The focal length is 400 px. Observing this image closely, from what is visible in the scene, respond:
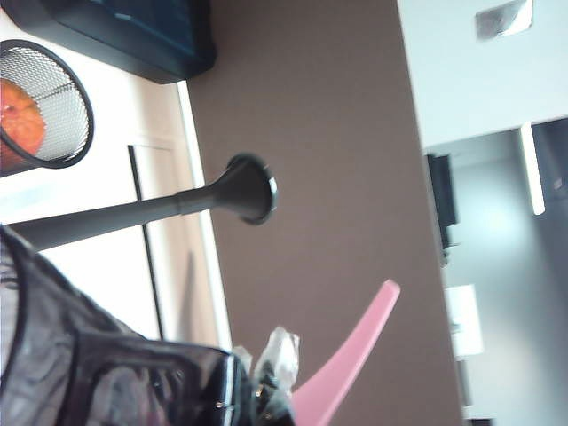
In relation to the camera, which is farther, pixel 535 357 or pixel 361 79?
pixel 535 357

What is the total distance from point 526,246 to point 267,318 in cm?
403.8

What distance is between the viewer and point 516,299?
3.848 m

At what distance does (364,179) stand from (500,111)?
178.7 cm

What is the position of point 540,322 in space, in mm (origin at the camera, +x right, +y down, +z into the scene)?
(2327, 1029, 3759)

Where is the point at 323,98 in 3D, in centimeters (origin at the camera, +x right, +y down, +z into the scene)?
(4.7, -15.5, 54.9)

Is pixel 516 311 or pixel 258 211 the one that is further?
pixel 516 311

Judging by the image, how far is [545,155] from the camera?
396.7cm

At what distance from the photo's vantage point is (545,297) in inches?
149.34

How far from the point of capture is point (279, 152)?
0.578 m

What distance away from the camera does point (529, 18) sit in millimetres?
1739

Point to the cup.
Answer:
[88, 374]

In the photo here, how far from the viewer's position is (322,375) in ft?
1.275

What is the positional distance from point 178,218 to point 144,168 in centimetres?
9.1

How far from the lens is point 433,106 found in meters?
2.035

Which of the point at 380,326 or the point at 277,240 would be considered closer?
the point at 380,326

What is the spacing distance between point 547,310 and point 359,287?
404.5cm

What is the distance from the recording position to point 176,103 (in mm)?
630
